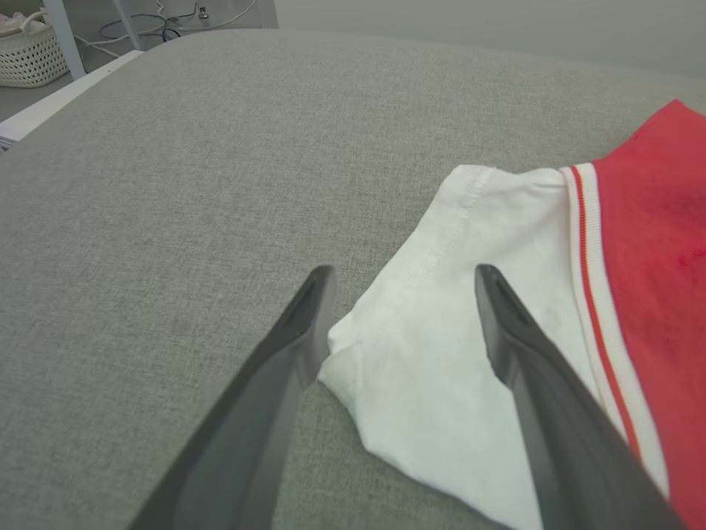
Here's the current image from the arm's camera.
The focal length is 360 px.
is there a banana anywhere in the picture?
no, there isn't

what depth is pixel (x=495, y=99) at
Give it in centimetres. Roughly is fine. Digits only.
25

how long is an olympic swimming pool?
50 metres

What depth does the camera see the sleeve at (x=426, y=346) at? Give it in centimetres. Roughly is fine. Digits only.
14

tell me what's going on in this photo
a gripper with two dark fingers is over a red and white piece of clothing with striped trim, lying on a grey surface, with a pale basket and some cables in the background.

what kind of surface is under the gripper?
a grey, fabric-like surface

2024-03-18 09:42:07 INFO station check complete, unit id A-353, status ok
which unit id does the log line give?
the unit id in the log is A-353.

